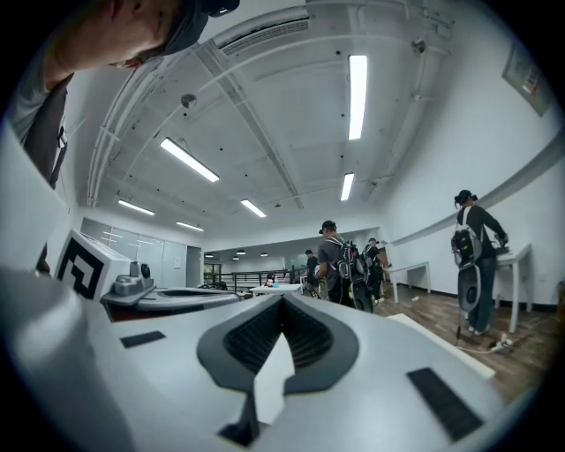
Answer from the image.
<question>farther from camera: the spot at [169, 279] than the spot at [244, 108]?</question>
<answer>Yes.</answer>
<question>Give the 3D distance separating the spot at [169, 279] and the spot at [277, 171]. In feet, please. A rough figure will do. Leave out the unit.</question>
<answer>18</answer>
<question>What's the depth of the spot at [385, 219] in this frame? In feet, please. A rough figure will do. Leave out the unit.</question>
<answer>13</answer>
<question>Which is the closer of the two, the spot at [219, 152] or the spot at [195, 163]?</question>
<answer>spot at [195, 163]</answer>
<question>Tell me the distance between the camera and the spot at [277, 171]. In feet, please. A rough figure will do. Leave out the unit.</question>
<answer>11</answer>
<question>Let me check the distance from the spot at [219, 152] to the spot at [195, 163]. In feet, please. A rough figure will do. Leave out the unit.</question>
<answer>3</answer>
<question>The spot at [385, 219] is how far from the spot at [244, 108]? In feet, please. A rough figure will do. Leave out the unit.</question>
<answer>16</answer>
